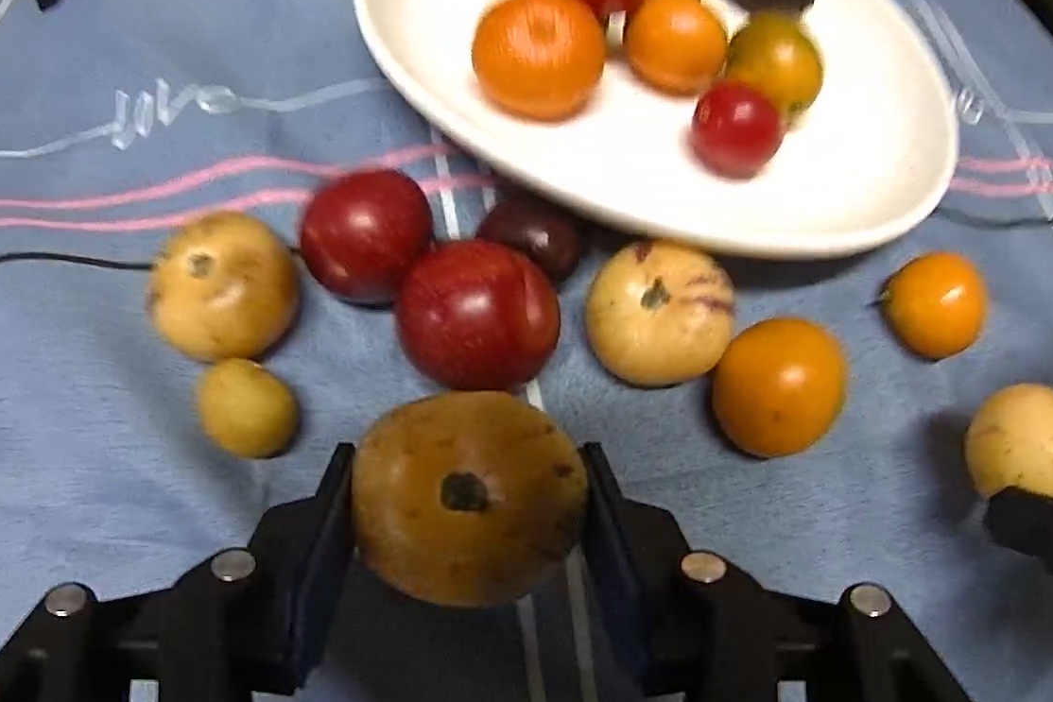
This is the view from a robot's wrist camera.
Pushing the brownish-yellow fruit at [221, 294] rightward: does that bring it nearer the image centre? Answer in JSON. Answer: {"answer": "yes"}
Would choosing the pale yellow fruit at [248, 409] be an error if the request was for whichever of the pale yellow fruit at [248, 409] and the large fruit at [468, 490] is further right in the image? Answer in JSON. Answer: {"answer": "yes"}
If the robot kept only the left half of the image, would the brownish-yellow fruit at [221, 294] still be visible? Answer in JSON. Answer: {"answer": "yes"}
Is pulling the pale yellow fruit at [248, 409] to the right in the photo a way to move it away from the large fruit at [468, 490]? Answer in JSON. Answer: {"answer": "no"}
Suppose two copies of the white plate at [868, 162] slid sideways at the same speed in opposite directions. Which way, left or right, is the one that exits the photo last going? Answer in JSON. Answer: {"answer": "left"}
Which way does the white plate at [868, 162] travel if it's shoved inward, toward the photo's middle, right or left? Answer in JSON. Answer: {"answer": "left"}
